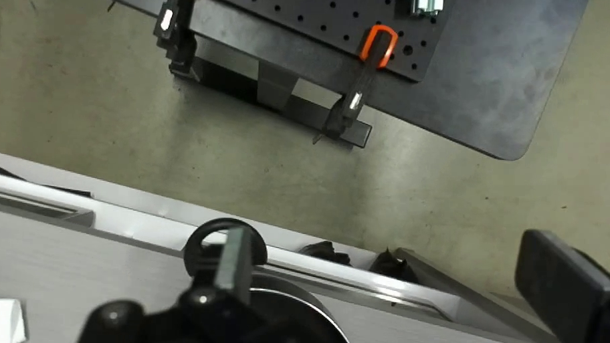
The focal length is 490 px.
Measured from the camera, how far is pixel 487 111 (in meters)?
0.553

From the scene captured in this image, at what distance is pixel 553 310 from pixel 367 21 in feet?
1.427

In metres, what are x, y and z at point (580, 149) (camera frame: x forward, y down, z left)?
(1.672, -0.072, -0.917)

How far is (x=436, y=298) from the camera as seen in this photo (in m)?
1.084

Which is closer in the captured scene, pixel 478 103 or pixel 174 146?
pixel 478 103

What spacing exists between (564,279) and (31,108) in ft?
5.508

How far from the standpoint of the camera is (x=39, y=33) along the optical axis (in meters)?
1.517

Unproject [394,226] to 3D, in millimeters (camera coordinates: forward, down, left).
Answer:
(1639, 184, -299)

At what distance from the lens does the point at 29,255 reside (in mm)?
578

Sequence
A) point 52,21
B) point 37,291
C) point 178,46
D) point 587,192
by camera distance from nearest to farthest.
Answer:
point 178,46 → point 37,291 → point 52,21 → point 587,192

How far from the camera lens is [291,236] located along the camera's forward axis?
1.548 meters

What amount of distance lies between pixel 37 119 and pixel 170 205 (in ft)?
1.628

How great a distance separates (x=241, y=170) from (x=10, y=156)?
0.713m

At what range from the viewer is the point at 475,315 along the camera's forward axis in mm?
983

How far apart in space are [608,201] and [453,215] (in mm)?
527

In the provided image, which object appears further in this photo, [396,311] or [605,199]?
[605,199]

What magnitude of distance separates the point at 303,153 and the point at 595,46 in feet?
3.351

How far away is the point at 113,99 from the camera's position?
1.543m

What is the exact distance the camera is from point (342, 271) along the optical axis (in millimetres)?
1096

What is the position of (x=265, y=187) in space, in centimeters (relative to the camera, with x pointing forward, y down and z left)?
(160.0, 5.3, 13.1)

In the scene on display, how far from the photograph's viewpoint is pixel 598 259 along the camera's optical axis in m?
1.687

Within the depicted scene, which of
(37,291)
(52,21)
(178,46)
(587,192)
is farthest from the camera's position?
(587,192)
